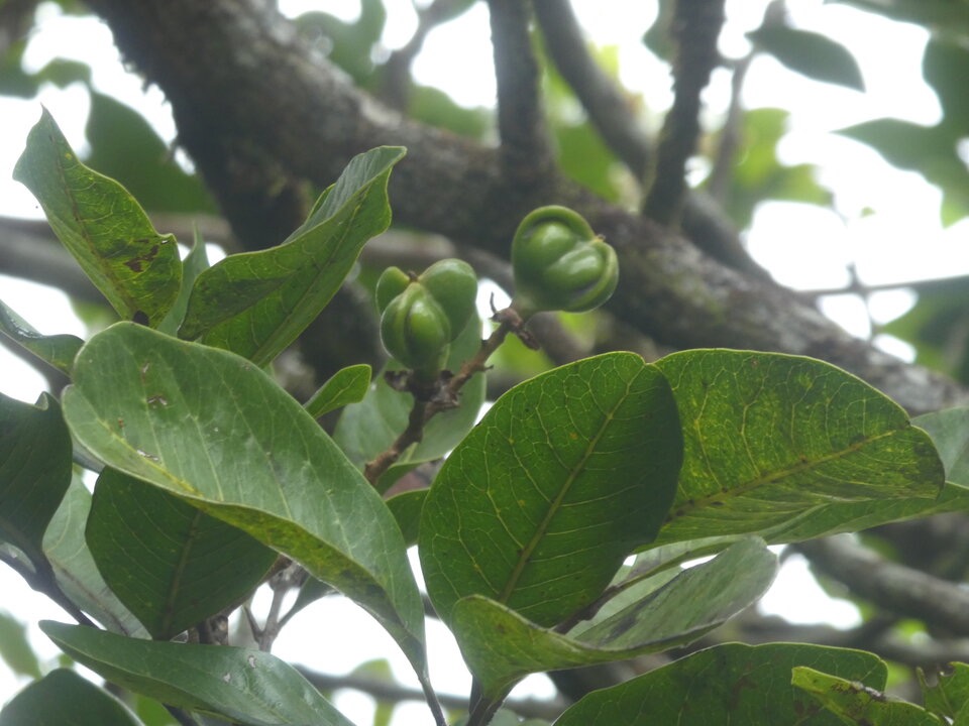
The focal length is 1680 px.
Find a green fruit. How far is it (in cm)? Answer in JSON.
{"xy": [425, 312], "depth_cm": 35.6}
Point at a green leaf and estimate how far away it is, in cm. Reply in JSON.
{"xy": [242, 462], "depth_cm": 31.7}
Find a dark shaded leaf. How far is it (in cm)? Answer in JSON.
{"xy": [553, 490], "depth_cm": 32.4}
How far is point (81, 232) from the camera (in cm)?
34.5
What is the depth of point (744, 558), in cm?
30.0
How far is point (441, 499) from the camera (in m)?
0.332
